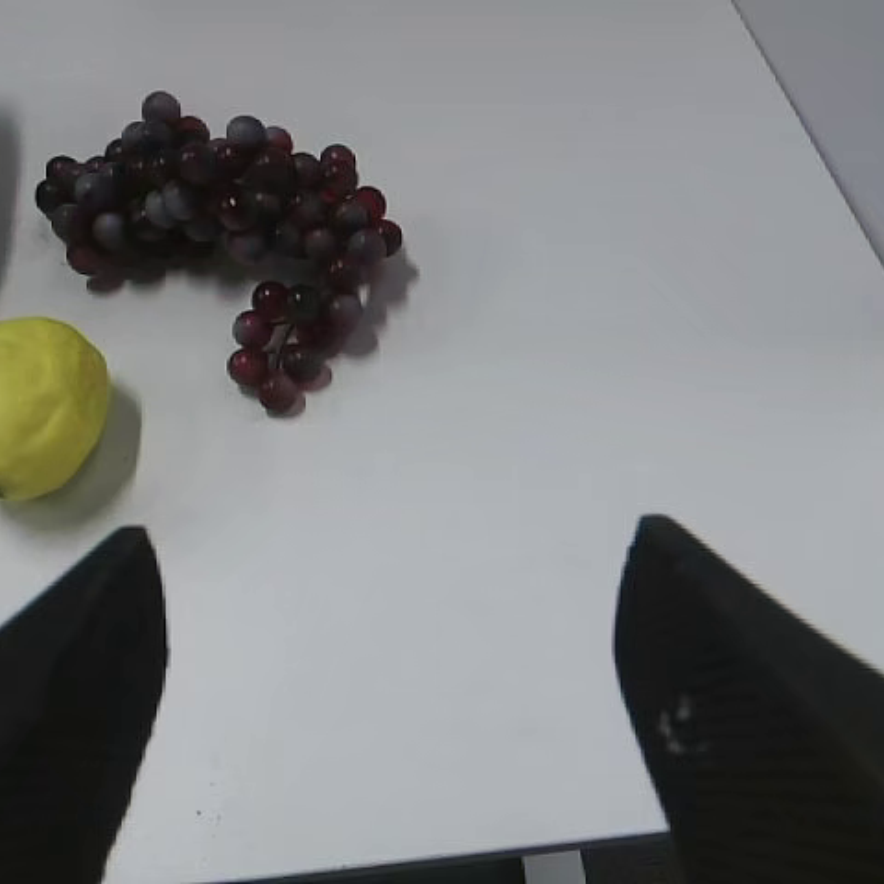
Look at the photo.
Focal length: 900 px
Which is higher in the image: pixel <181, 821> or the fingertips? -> In the image, the fingertips appear higher than pixel <181, 821>.
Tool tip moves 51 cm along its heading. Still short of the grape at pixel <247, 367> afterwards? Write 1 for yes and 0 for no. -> 0
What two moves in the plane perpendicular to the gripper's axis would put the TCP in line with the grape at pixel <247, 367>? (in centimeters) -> It's 6.1 cm left and 7.5 cm down in the gripper's frame.
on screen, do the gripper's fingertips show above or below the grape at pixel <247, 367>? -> In the image, the gripper's fingertips are below the grape at pixel <247, 367>.
